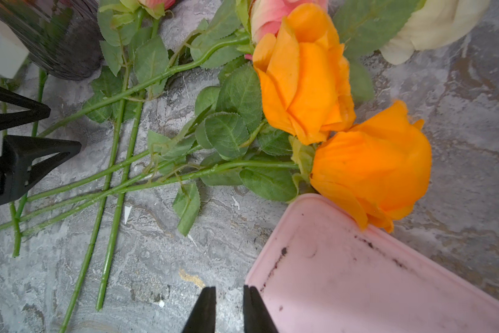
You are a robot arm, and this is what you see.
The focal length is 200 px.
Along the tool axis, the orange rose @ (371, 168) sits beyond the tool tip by 4 cm.
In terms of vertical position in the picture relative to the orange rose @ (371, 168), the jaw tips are further down.
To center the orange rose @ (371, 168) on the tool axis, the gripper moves 7 cm to the right and 5 cm up.
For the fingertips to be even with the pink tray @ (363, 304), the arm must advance 2 cm.
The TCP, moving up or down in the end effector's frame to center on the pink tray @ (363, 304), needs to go 3 cm down.
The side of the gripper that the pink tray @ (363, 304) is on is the right.
